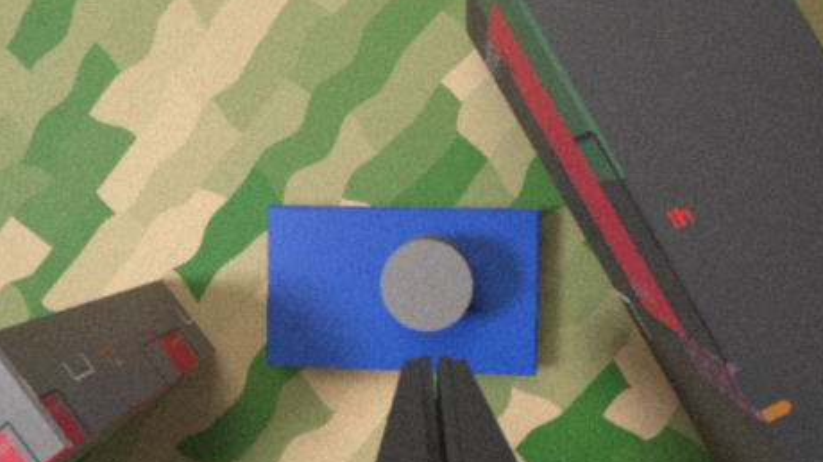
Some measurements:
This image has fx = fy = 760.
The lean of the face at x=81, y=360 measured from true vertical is 0°.
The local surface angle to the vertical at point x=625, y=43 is 90°.
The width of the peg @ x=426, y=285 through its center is 20mm.
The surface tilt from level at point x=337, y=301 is 0°.
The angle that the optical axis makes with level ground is 85°.
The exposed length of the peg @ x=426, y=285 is 18mm.
